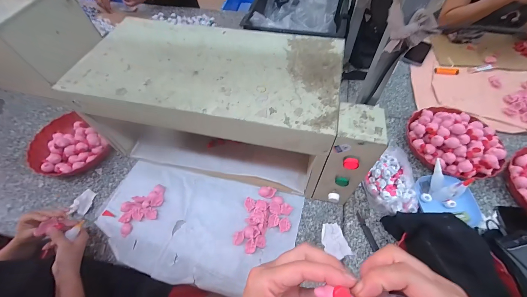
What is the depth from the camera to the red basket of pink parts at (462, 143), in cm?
64.9
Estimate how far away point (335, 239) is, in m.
0.550
